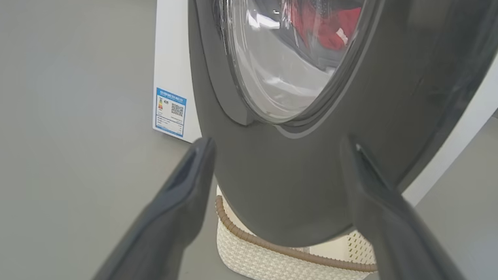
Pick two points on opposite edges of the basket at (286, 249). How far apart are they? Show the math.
Actual span ≈ 21.9 cm
Edges: (217, 227), (367, 275)
Span in pixels = √((367 - 217)² + (275 - 227)²) = 157 px
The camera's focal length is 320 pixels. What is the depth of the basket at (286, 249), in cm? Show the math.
Depth = focal length · actual span / span in pixels = 320 · 21.9 / 157 = 44.6 cm
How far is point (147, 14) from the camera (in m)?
1.161
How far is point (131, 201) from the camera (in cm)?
57.3
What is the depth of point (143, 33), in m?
1.063
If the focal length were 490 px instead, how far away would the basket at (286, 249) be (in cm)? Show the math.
Depth = focal length · actual span / span in pixels = 490 · 21.9 / 157 = 68.4 cm
